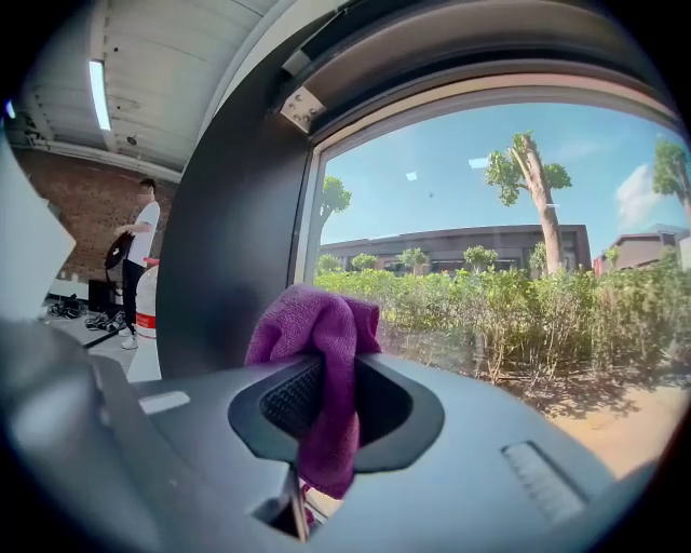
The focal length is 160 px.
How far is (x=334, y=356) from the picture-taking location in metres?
0.090

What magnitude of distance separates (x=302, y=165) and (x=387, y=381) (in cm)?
21.6

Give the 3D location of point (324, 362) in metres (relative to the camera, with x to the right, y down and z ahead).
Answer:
(-0.012, 0.054, 0.091)

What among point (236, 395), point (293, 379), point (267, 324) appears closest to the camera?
point (236, 395)

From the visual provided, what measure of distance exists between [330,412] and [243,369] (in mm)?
62

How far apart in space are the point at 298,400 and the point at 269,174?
0.185 m

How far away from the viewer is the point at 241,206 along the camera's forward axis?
4.92 inches

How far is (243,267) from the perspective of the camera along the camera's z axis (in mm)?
130

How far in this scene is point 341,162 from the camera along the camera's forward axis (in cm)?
17.8

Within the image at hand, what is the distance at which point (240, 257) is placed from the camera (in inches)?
5.03

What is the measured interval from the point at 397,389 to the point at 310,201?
18.9cm

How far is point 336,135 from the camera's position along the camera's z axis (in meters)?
0.163

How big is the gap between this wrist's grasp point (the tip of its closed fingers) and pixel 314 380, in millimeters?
28

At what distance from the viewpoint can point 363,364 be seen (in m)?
0.084

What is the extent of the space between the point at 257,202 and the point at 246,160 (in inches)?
1.71

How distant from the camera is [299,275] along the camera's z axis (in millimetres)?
170

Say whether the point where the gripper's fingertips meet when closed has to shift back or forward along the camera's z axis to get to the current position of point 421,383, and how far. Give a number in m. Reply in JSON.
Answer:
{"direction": "back", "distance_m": 0.047}

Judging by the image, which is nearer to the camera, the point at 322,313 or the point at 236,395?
the point at 236,395

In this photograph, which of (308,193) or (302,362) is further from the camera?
(308,193)

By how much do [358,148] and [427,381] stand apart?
226 millimetres

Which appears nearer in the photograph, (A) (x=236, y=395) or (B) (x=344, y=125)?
(A) (x=236, y=395)

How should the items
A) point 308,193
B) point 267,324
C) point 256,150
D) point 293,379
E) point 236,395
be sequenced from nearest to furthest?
point 236,395 < point 293,379 < point 267,324 < point 256,150 < point 308,193

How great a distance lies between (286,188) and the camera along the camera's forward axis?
6.18 inches

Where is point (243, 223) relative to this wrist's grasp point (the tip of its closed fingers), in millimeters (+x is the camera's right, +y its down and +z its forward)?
(-82, -97, 21)

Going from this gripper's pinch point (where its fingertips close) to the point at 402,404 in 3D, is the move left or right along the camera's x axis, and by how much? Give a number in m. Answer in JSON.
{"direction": "right", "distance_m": 0.032}

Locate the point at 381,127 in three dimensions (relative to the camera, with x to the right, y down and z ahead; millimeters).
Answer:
(42, -162, 144)

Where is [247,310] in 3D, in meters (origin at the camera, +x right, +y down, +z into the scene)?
(-0.087, 0.034, 0.133)
